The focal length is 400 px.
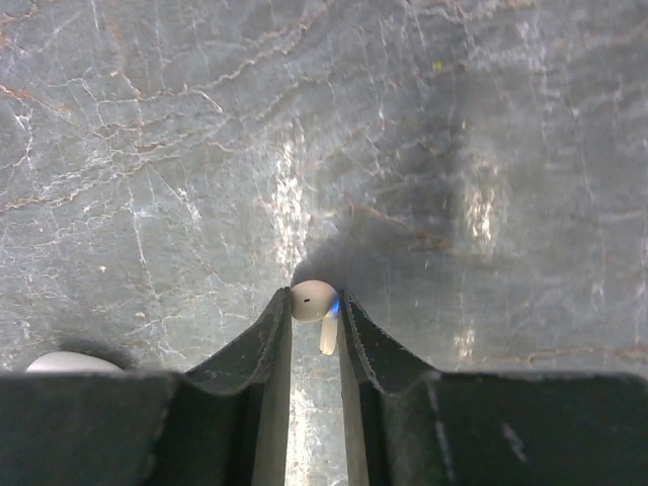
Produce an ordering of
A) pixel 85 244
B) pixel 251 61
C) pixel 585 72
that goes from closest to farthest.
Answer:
1. pixel 585 72
2. pixel 251 61
3. pixel 85 244

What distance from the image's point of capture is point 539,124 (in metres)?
0.118

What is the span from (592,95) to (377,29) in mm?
66

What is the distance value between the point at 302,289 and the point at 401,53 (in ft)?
0.278

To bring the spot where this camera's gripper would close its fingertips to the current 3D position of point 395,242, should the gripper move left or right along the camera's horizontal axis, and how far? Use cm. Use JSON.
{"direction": "right", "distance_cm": 2.8}

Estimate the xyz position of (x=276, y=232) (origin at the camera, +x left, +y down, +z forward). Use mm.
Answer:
(17, -4, 150)

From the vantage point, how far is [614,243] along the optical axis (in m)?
0.124

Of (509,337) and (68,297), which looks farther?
(68,297)

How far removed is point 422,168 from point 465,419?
102 mm

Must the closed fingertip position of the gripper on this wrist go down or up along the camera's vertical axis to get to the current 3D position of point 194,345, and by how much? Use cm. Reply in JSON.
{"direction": "down", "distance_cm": 2.5}

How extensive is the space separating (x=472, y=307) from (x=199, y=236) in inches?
4.23

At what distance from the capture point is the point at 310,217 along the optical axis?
14.5cm

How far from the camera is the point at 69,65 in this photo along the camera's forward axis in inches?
5.86

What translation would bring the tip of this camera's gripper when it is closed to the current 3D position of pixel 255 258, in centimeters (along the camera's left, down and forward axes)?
(2.4, -1.5, 0.7)

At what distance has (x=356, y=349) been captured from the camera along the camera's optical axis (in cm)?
9.6

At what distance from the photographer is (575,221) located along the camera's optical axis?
124 millimetres

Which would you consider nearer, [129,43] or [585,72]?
[585,72]

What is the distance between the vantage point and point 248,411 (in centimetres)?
7.4

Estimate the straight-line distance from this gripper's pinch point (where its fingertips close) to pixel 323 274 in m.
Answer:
0.009

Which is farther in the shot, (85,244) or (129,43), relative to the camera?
(85,244)

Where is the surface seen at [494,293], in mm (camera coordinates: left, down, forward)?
(-60, 17, 138)

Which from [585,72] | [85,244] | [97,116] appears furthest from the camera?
[85,244]

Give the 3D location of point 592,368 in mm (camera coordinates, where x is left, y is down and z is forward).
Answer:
(-95, 44, 138)

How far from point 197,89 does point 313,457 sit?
0.164 metres

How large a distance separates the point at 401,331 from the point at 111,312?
132 mm

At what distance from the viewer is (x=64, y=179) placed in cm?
16.6

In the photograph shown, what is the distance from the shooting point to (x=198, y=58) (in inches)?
5.37
